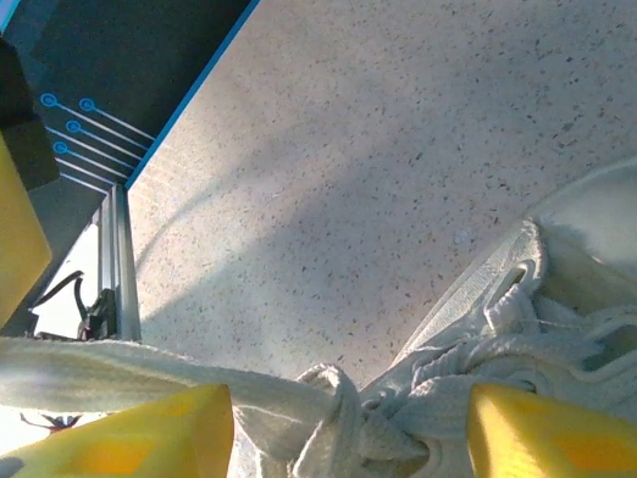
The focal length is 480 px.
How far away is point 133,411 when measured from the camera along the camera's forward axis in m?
0.08

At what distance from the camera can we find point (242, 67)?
529 millimetres

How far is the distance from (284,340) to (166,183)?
32.8cm

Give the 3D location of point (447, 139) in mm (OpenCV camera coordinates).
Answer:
(73, -57, 268)

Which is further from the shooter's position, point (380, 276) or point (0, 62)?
point (380, 276)

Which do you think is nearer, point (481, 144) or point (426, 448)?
point (426, 448)

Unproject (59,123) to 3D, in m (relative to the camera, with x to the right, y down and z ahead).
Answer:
(-0.344, -0.153, 0.644)

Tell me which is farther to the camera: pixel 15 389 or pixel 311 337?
pixel 311 337

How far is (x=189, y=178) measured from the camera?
20.42 inches

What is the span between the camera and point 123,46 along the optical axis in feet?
2.02

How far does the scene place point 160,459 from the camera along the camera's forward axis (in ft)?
0.22

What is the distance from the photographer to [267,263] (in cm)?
35.4

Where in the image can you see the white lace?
[109, 372]

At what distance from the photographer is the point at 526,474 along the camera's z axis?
64 mm

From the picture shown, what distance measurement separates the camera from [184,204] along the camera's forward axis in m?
0.50

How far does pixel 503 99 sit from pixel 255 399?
21.0 centimetres

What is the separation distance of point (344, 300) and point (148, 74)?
0.51 meters

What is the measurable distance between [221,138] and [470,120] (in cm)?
30.4
